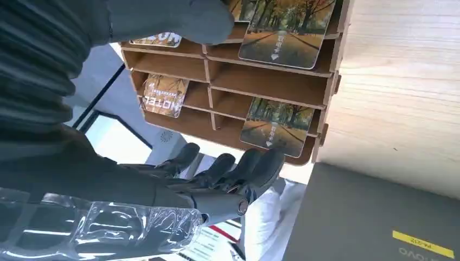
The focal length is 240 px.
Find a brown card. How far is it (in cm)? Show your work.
Location: (288, 25)
Edge pixels: (250, 23), (324, 35)
Size in the image = sqrt((324 - 250)**2 + (35 - 23)**2) = 75 px
Real size ~ 5.0 cm
Distance from the camera = focal length * real size / size in the image = 240 * 5.0 / 75 = 16.0 cm
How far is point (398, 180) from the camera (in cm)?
42.1
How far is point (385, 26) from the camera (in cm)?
20.3
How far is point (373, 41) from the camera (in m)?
0.22
